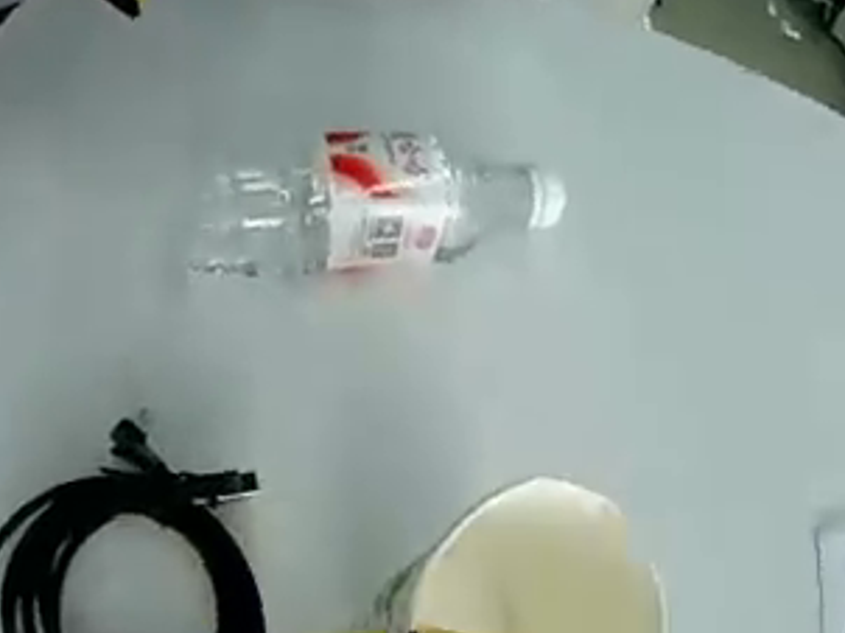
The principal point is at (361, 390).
[request] In the camera's frame, with x right, y down, z forward, what is the (x, y, z) position of the bottle in inches?
[reply] [-0.2, -2.5, 9.1]
